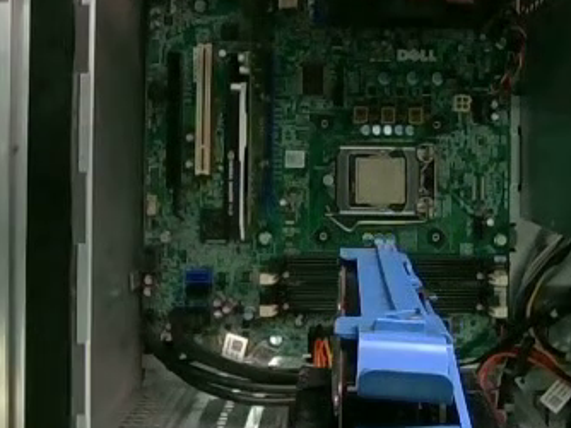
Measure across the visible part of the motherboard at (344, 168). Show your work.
Real span ~ 24.2 cm
Endpoints: (146, 167), (511, 170)
Span in pixels = sqrt((511 - 146)**2 + (170 - 167)**2) = 365 px
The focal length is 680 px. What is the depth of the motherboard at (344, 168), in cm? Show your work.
Depth = focal length * real span / span in pixels = 680 * 24.2 / 365 = 45.1 cm
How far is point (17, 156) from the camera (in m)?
0.468
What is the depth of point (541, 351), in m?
0.415
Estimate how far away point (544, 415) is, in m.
0.429
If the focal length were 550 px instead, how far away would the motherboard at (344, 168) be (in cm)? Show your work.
Depth = focal length * real span / span in pixels = 550 * 24.2 / 365 = 36.5 cm
